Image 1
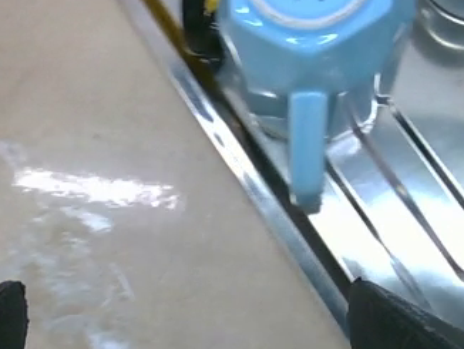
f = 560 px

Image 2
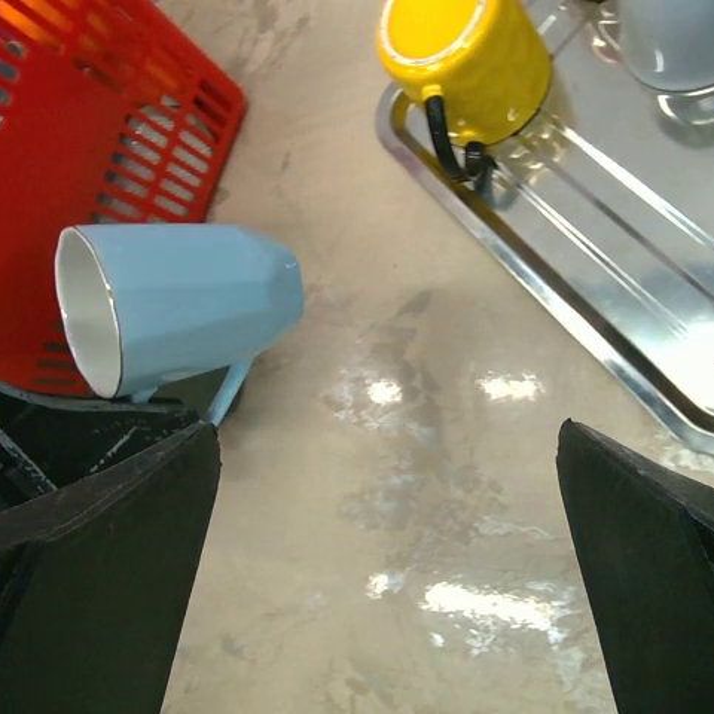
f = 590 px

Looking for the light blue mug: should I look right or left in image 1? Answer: right
